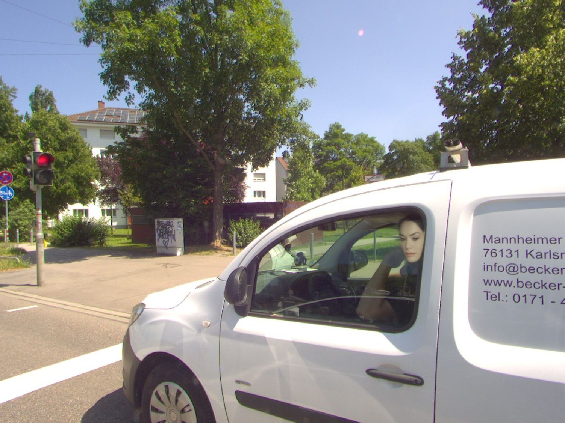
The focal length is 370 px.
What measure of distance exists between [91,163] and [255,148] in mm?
21528

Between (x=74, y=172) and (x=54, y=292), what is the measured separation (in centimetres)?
2400

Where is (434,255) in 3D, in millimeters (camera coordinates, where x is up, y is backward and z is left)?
(-206, -1833, -734)

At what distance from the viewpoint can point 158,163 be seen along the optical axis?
50.8 feet

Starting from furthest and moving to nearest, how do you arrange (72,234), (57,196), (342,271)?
(57,196) > (72,234) > (342,271)

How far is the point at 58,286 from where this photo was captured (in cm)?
820

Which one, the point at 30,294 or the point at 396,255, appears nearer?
the point at 396,255

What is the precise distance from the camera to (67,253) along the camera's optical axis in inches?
592

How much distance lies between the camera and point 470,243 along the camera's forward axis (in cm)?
154

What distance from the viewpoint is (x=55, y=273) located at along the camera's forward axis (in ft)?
32.5

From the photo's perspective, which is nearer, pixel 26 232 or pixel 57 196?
pixel 26 232

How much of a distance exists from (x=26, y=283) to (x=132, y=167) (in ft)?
28.9

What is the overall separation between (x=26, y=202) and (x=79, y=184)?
440 cm

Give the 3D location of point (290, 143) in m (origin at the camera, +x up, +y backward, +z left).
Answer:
(3.34, -19.09, -0.40)

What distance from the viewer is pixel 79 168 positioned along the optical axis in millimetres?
28659

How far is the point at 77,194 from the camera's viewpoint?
28.0m

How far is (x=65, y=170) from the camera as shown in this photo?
28.3m

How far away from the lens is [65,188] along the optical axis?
2757 centimetres

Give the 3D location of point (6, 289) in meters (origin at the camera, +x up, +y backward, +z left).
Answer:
(-1.70, -7.99, 6.28)

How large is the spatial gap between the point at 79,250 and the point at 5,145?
77.0 feet

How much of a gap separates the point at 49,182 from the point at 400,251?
28.9 feet

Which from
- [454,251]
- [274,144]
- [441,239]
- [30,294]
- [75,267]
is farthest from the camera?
[274,144]

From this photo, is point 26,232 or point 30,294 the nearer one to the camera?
point 30,294
